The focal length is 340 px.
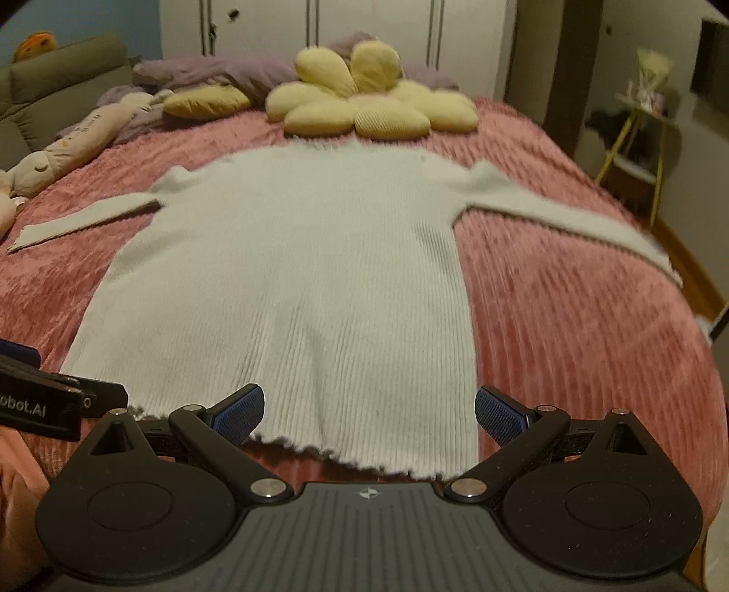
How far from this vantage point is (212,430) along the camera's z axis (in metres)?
0.076

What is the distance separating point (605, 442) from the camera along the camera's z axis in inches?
2.49

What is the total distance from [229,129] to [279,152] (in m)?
0.318

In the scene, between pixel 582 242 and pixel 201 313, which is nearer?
pixel 201 313

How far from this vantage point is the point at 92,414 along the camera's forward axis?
0.115 meters

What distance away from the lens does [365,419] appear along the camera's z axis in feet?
0.708

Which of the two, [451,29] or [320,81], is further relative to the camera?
[451,29]

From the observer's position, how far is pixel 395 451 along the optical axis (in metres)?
0.203

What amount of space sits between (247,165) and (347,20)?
6.288ft

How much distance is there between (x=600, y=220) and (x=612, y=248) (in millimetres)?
77

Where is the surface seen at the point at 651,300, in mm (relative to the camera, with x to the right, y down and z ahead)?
(327, -9, 291)

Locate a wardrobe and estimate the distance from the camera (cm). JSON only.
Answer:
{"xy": [318, 27], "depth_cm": 160.8}

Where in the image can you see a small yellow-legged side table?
[638, 136]

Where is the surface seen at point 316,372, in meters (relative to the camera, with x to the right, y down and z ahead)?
(-0.037, 0.046, 0.237)

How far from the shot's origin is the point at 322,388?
228 millimetres

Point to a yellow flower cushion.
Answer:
[364, 100]

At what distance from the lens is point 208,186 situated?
45.0 centimetres

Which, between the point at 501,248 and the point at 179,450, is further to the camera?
the point at 501,248

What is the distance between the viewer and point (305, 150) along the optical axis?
54.8 cm

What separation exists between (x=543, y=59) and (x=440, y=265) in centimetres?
396.5
